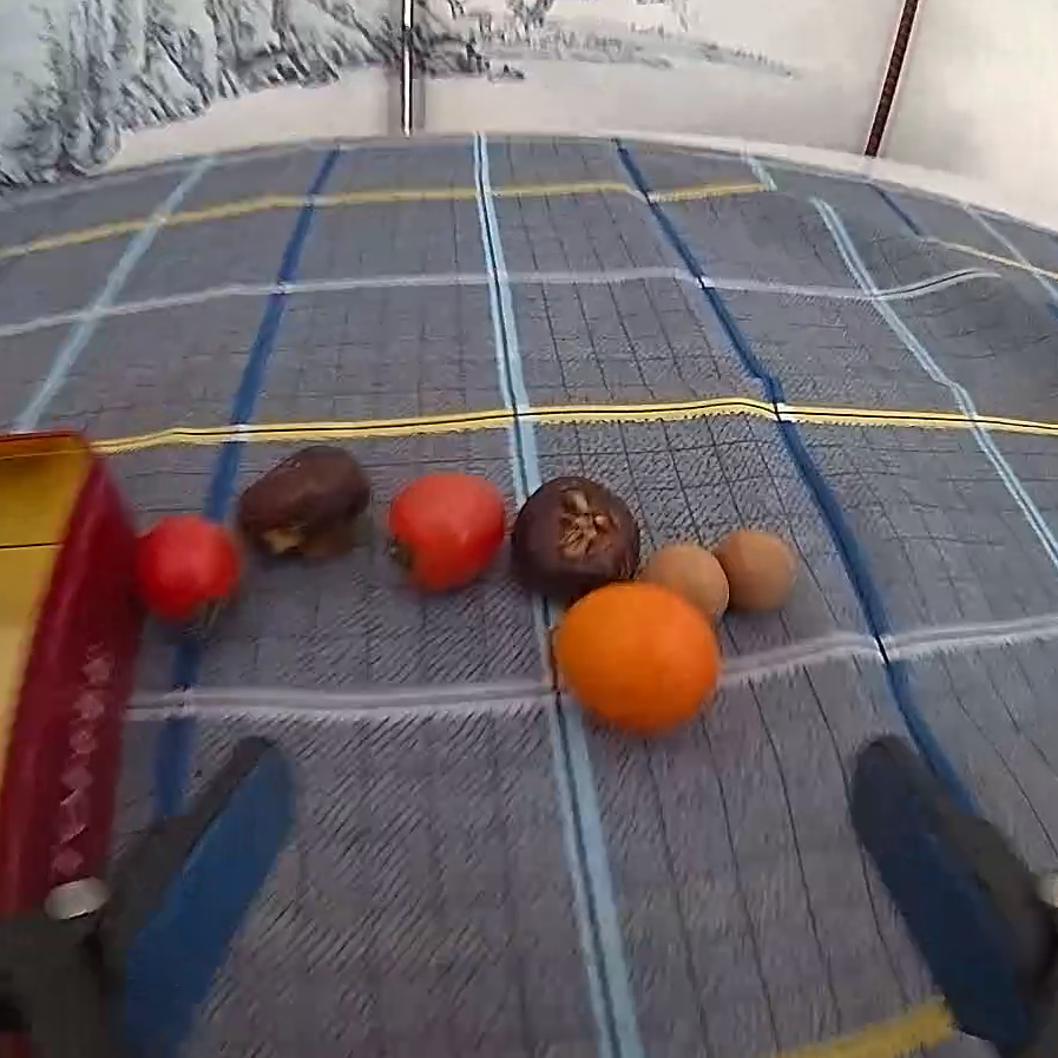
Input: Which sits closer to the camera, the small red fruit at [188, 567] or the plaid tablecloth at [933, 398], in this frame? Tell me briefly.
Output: That's the small red fruit.
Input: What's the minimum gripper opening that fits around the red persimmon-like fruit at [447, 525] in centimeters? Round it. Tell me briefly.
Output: About 3 cm.
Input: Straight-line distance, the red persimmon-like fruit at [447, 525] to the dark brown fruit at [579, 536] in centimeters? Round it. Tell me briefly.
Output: About 4 cm apart.
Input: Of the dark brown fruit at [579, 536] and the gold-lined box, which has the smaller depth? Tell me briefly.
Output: The gold-lined box sits closer.
